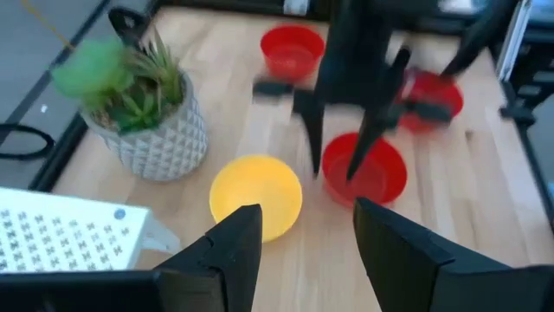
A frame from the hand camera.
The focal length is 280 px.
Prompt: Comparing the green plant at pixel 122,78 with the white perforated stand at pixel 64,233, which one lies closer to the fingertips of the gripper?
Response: white perforated stand

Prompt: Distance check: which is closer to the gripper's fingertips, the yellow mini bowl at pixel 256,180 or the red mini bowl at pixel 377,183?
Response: yellow mini bowl

